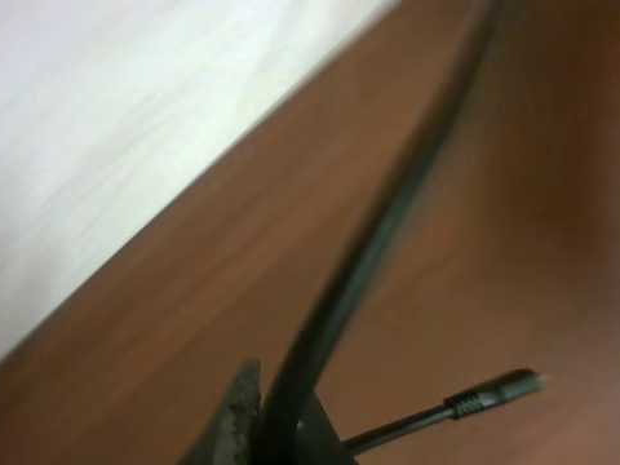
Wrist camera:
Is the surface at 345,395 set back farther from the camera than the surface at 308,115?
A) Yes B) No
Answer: B
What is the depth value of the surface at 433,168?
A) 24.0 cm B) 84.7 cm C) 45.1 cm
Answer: C
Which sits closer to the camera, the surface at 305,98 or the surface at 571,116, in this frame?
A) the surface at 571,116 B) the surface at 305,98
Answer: A
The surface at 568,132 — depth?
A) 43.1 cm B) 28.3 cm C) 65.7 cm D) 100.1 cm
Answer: A
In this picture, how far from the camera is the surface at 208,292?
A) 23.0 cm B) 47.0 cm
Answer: B
